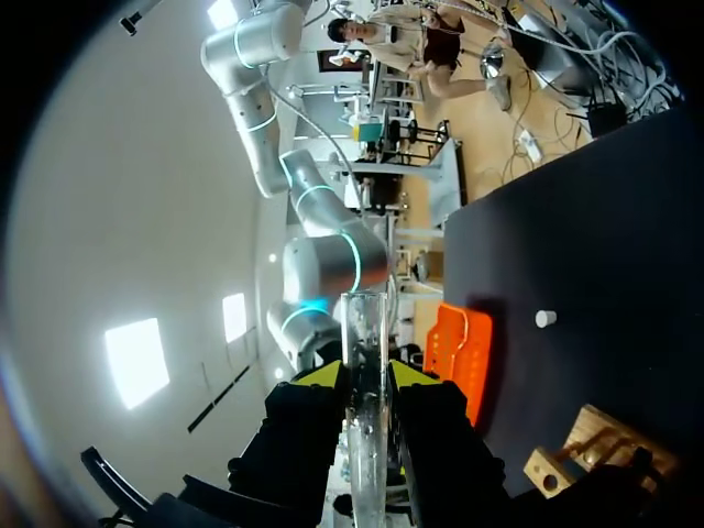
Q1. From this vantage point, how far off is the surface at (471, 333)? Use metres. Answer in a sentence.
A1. I'd say 0.38 m.

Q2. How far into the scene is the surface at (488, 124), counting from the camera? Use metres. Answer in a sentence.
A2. Its depth is about 1.34 m.

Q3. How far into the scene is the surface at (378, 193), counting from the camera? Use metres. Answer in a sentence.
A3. It's 4.51 m away.

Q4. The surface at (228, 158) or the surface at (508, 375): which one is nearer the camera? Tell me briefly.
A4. The surface at (508, 375), I think.

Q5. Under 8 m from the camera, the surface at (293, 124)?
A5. Yes.

